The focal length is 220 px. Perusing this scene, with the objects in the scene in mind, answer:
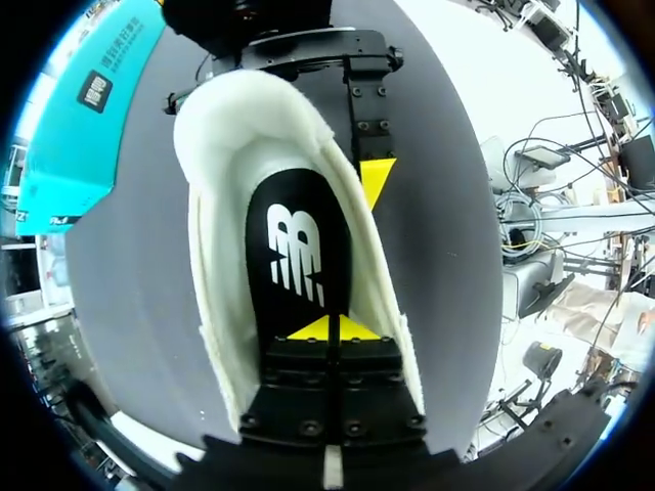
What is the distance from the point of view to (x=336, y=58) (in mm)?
82

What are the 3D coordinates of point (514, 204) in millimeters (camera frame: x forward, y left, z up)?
(706, -825, 167)

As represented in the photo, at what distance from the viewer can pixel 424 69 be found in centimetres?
15.6

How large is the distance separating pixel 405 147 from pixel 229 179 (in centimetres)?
13.6

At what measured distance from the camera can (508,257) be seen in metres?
0.72

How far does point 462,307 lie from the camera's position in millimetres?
160

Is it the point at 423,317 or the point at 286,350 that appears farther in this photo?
the point at 423,317

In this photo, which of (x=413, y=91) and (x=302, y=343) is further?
(x=413, y=91)

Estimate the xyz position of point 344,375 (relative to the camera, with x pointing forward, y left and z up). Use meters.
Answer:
(0.070, -0.005, -0.051)

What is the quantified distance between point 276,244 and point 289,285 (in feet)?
0.08

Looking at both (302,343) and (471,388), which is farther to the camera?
(471,388)

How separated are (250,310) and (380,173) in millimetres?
105

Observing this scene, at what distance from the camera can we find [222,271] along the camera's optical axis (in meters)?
0.09

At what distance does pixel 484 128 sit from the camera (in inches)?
35.25

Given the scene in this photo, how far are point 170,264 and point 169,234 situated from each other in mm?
27

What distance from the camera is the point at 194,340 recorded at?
160mm

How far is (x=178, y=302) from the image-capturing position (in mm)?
159

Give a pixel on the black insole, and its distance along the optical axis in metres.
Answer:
[298, 256], 0.117 metres
